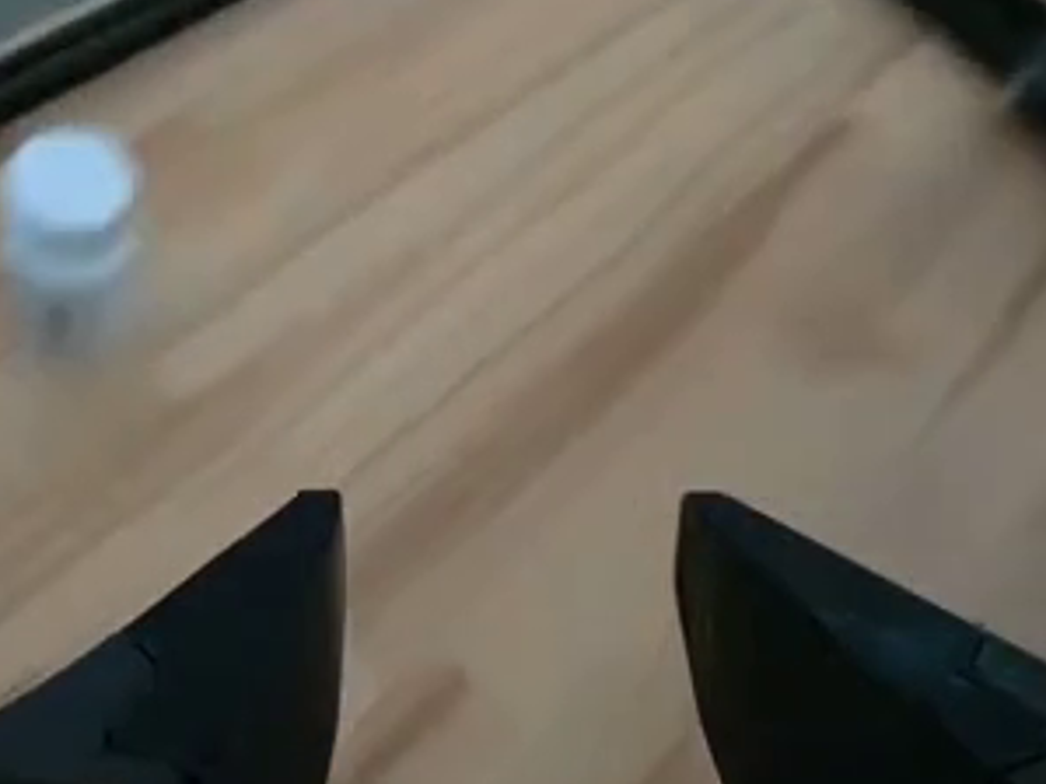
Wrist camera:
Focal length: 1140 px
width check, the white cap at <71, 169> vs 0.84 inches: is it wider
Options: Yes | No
Yes
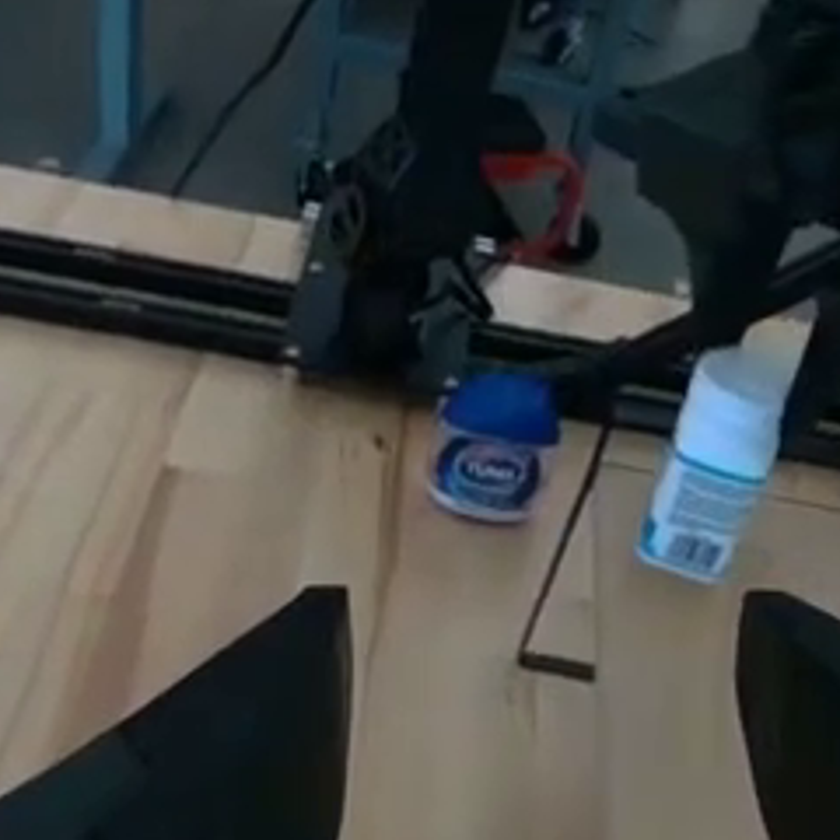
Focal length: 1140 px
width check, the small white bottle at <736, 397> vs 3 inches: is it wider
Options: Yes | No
No
